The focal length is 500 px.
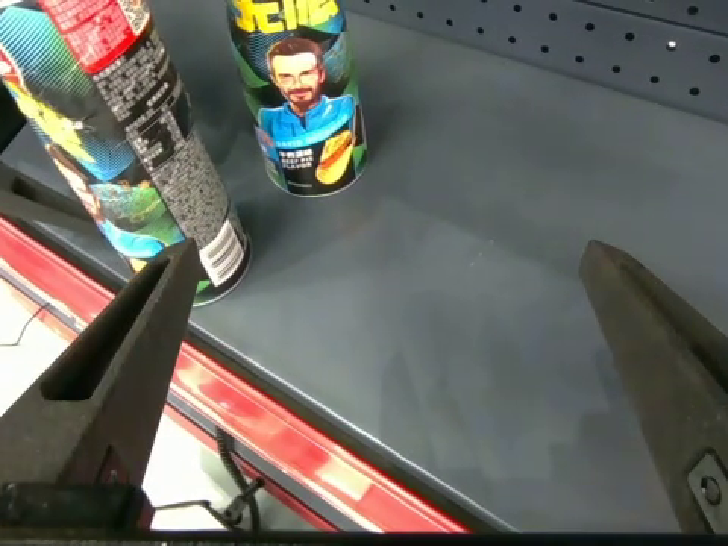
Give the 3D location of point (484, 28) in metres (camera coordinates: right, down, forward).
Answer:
(0.085, -0.173, 0.354)

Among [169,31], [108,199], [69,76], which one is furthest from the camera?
[169,31]

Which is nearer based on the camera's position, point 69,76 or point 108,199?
point 69,76

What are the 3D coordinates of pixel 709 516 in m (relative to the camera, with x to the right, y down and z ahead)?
(0.052, 0.037, 0.076)

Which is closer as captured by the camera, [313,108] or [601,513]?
[601,513]

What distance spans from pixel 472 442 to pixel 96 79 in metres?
0.192

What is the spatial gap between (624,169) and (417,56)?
0.530ft

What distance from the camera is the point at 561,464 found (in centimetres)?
20.2

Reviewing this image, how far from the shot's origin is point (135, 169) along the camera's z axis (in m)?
0.182

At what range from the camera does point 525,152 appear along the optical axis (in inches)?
11.83

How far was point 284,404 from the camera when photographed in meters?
0.225

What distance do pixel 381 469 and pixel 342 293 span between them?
0.085 m

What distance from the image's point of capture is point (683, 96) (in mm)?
315

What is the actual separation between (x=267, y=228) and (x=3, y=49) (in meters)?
0.154

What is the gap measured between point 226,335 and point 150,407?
0.154m

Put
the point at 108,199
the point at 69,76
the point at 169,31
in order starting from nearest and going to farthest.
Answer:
1. the point at 69,76
2. the point at 108,199
3. the point at 169,31

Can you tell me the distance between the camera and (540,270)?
0.254 m

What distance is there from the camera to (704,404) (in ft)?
0.251

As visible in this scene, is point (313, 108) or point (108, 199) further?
point (313, 108)

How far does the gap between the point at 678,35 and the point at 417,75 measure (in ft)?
0.508

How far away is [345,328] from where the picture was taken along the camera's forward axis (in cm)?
23.9

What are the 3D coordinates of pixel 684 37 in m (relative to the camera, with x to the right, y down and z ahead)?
(0.185, -0.136, 0.291)

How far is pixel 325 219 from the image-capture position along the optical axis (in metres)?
0.278
